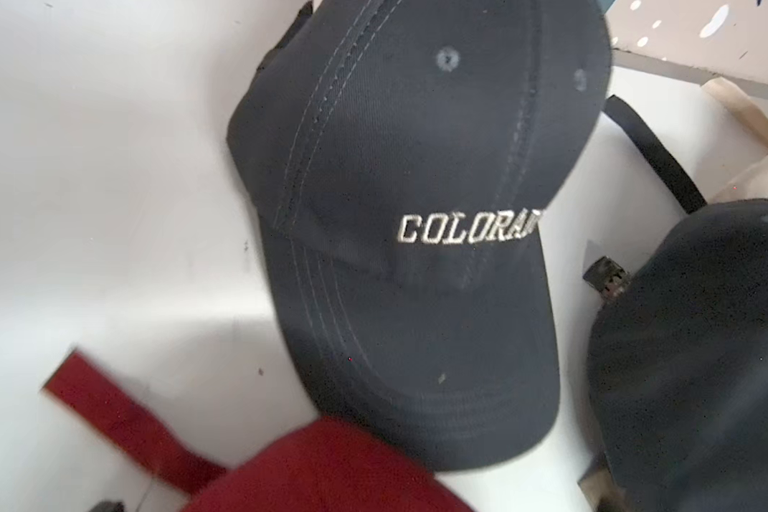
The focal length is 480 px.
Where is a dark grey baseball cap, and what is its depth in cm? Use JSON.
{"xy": [412, 122], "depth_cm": 17.7}
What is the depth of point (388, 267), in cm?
21.0
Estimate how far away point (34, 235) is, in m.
0.199
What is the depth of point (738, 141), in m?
0.409
